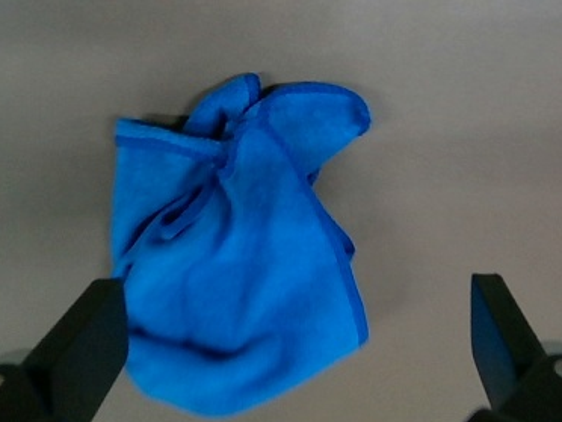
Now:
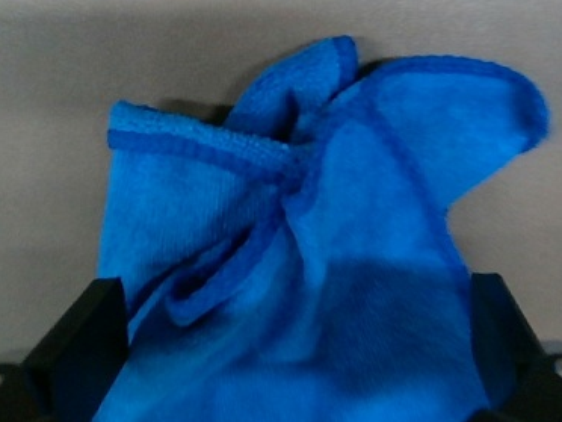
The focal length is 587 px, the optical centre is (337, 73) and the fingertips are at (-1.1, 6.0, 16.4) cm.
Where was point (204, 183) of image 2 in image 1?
[174, 164]
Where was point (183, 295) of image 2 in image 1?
[167, 223]
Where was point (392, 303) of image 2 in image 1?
[282, 224]
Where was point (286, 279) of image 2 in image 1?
[222, 212]
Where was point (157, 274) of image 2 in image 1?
[151, 213]
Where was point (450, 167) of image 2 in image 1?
[316, 146]
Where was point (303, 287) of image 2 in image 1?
[232, 217]
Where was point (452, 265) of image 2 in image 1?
[314, 201]
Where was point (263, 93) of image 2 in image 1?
[205, 110]
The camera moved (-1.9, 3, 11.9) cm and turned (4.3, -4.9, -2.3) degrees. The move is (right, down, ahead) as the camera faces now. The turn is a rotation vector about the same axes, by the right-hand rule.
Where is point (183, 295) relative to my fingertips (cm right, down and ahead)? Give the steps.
Same point in image 1: (167, 223)
Lens distortion: small
Without the rotation = (167, 223) rotated by (-4.3, 4.9, 2.3) degrees = (210, 261)
Disparity in y = 261 - 295 = -34 px
Pixels from centre = 261 - 73 = 188 px
Depth = (focal length · move down - pixels from centre · move ahead) / disparity = (587 · 3 - 188 · 11.9) / (-34) = (1761 - 2237.2) / (-34) = -476.2 / (-34) = 14.0 cm
Right of the camera = (x - centre x) · depth / focal length = (183 - 337) · 14.0 / 587 = -3.7 cm
Down from the camera = (y - centre y) · depth / focal length = (295 - 73) · 14.0 / 587 = 5.3 cm
Offset = (right, down, depth) - fingertips = (-3.7, 5.3, 14.0) - (-1.1, 6.0, 16.4) = (-2.6, -0.7, -2.4) cm
If I closed now, would that point be between the fingertips? maybe
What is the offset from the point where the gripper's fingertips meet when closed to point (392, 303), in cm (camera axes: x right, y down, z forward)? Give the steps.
Same point in image 1: (282, 224)
Lens distortion: small
Without the rotation = (282, 224) rotated by (-4.3, 4.9, 2.3) degrees = (325, 270)
Disparity in x = 325 - 392 = -67 px
Pixels from centre = 325 - 337 = -12 px
Depth = (focal length · move right - pixels from centre · move ahead) / disparity = (587 · (-1.9) - (-12) · 11.9) / (-67) = (-1115.3 - (-142.8)) / (-67) = -972.5 / (-67) = 14.5 cm
Right of the camera = (x - centre x) · depth / focal length = (392 - 337) · 14.5 / 587 = 1.4 cm
Down from the camera = (y - centre y) · depth / focal length = (303 - 73) · 14.5 / 587 = 5.7 cm
Offset = (right, down, depth) - fingertips = (1.4, 5.7, 14.5) - (-1.1, 6.0, 16.4) = (2.5, -0.3, -1.9) cm
If I closed now, would that point be between the fingertips? maybe
